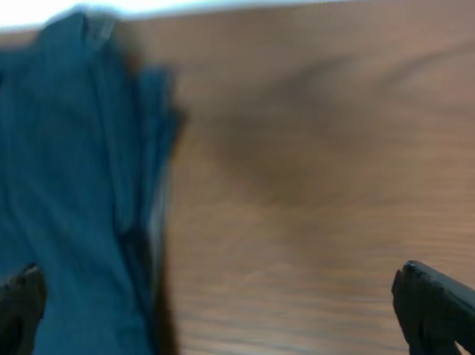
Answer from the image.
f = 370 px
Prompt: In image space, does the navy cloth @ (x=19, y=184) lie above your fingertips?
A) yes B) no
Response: A

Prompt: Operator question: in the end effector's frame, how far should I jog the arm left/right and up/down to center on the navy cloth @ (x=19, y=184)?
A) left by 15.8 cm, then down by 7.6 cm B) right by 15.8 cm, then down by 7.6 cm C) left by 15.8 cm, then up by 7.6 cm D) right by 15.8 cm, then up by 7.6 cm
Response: A

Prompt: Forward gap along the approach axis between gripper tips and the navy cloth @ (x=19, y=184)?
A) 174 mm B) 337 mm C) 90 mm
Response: A

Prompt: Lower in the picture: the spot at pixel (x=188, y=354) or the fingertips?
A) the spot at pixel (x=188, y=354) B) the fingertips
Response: A

